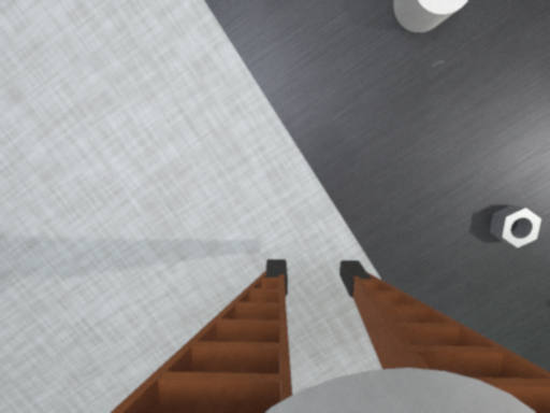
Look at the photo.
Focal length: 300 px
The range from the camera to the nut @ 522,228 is 17.0 cm.
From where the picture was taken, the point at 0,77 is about 15.7 cm away.
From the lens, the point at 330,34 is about 15.5 cm away.
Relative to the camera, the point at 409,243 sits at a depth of 17.6 cm.
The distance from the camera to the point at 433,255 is 17.7 cm.
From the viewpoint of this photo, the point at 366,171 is 16.8 cm away.
